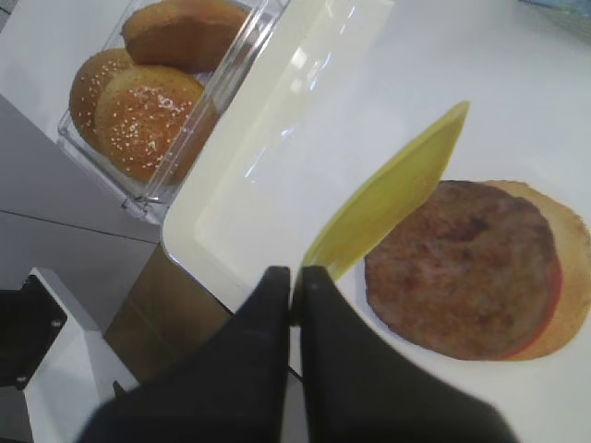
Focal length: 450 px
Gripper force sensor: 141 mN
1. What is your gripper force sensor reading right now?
It reads 141 mN.
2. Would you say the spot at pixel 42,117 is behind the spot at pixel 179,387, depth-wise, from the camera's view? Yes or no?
yes
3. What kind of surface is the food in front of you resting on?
It is on a smooth white surface.
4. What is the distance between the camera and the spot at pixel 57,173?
112.3 cm
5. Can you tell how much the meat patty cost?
No, I can't tell its price.
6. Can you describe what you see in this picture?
A dark gripper holds a thin yellow slice beside a brown patty on a bun, on a white surface with a clear container of buns at the upper left.
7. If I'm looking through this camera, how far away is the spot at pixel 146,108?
33.2 cm
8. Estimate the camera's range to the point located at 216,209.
34.9 cm
